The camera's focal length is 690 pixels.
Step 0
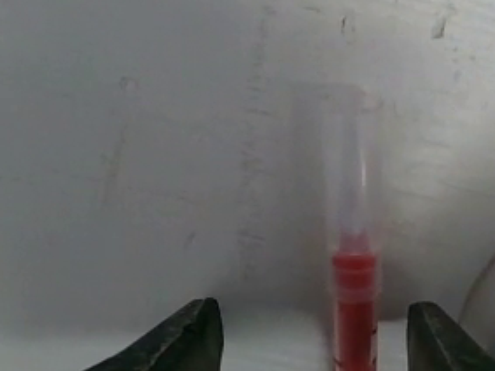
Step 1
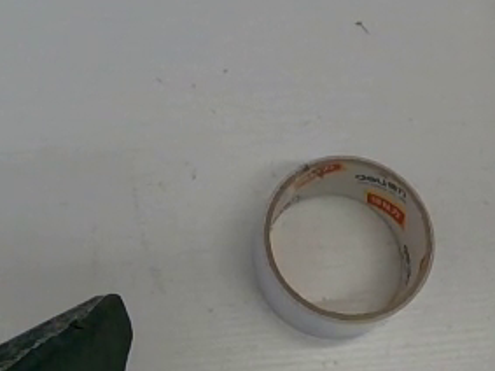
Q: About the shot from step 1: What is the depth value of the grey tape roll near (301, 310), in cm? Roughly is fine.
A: 32
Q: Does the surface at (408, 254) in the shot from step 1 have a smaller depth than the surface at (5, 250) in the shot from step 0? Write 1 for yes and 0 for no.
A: 0
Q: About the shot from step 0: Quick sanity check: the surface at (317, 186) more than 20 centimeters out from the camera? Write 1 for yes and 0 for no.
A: 0
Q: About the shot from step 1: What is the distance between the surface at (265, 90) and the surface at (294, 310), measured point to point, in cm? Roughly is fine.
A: 14
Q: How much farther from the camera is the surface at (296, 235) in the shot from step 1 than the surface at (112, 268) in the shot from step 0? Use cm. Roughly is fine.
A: 22
